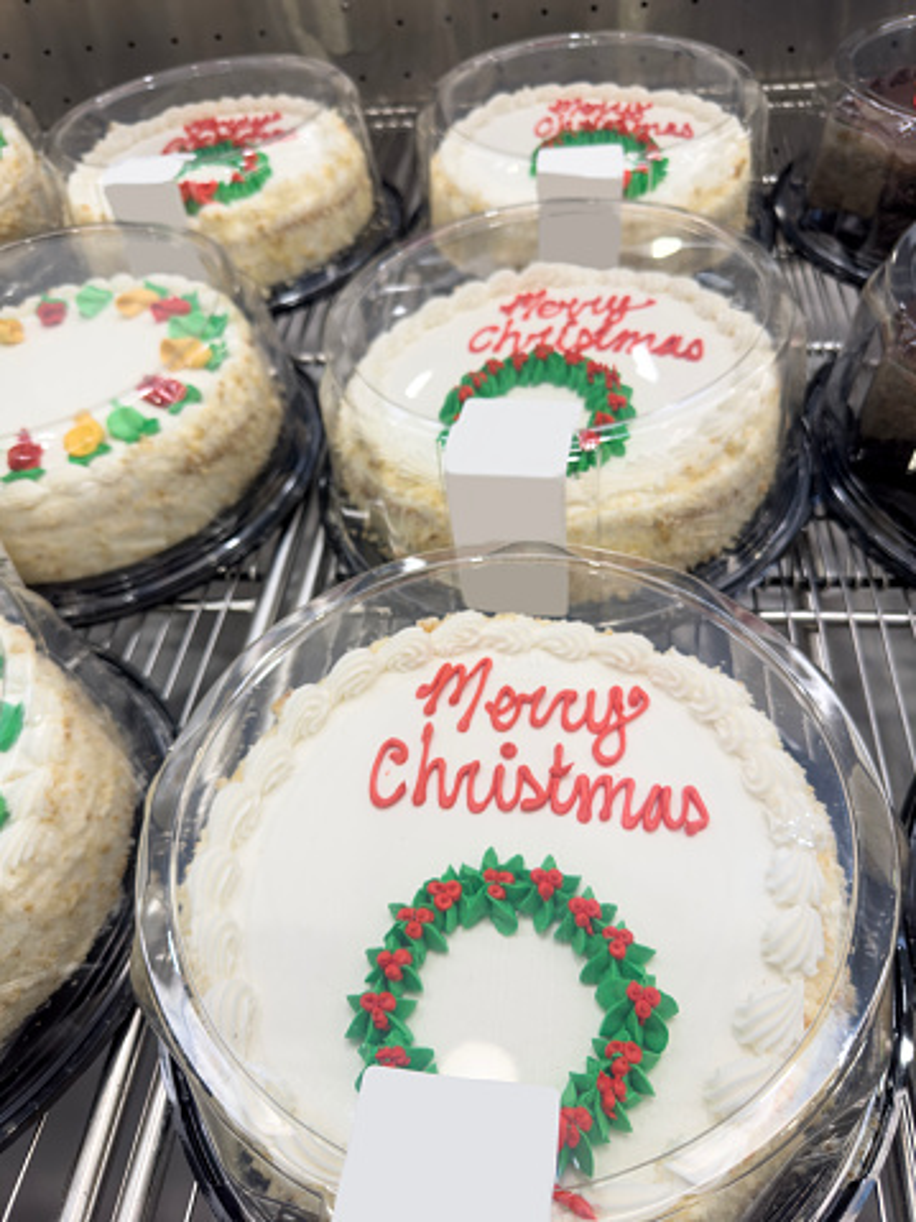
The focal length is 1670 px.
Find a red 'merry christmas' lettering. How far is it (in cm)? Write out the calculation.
Pixel: (516, 774)
Edges: (389, 738), (695, 787)
Span in the image = sqrt((695 - 389)**2 + (787 - 738)**2) = 310 px
Actual span ~ 12.4 cm
Distance = focal length * actual span / span in the image = 1670 * 12.4 / 310 = 66.8 cm
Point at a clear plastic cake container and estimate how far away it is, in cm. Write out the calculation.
Pixel: (644, 345)
Edges: (327, 366), (797, 401)
Span in the image = sqrt((797 - 327)**2 + (401 - 366)**2) = 471 px
Actual span ~ 22.7 cm
Distance = focal length * actual span / span in the image = 1670 * 22.7 / 471 = 80.5 cm
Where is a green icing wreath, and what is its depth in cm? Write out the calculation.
Pixel: (570, 927)
Edges: (391, 914), (657, 1057)
Span in the image = sqrt((657 - 391)**2 + (1057 - 914)**2) = 302 px
Actual span ~ 10.8 cm
Distance = focal length * actual span / span in the image = 1670 * 10.8 / 302 = 59.7 cm
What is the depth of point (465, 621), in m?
0.72
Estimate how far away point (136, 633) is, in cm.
84.2
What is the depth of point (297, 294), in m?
0.98
